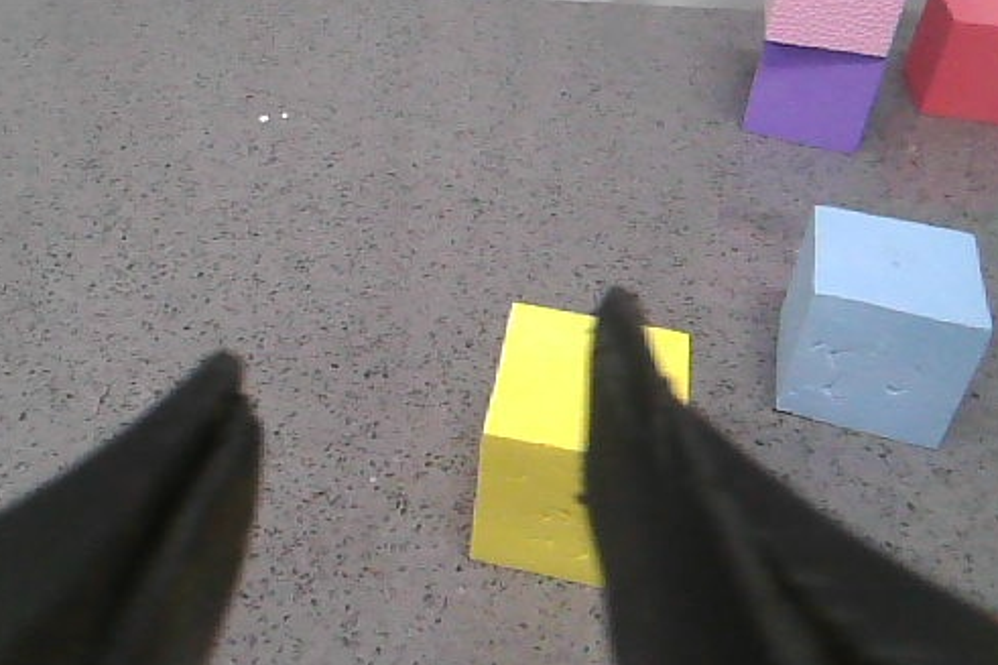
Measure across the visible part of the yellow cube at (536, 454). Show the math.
True span ≈ 8.5 cm
Opposite edges: (536, 306), (536, 572)
Span in pixels = 572 - 306 = 266 px
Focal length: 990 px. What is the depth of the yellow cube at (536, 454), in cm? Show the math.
Depth = focal length * true span / span in pixels = 990 * 8.5 / 266 = 31.6 cm
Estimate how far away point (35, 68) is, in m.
0.586
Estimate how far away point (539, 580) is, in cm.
32.4
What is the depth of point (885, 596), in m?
0.073
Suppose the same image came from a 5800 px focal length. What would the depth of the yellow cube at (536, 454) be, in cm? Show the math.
Depth = focal length * true span / span in pixels = 5800 * 8.5 / 266 = 185.3 cm
